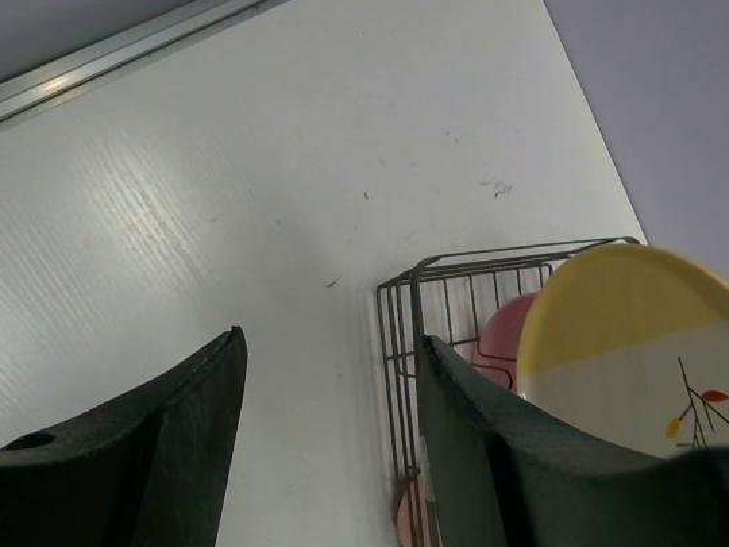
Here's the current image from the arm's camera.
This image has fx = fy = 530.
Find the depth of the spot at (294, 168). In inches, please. 17.5
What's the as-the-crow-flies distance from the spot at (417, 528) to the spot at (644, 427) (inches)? 8.0
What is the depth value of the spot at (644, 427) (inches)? 12.5
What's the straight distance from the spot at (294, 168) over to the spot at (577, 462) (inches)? 16.0
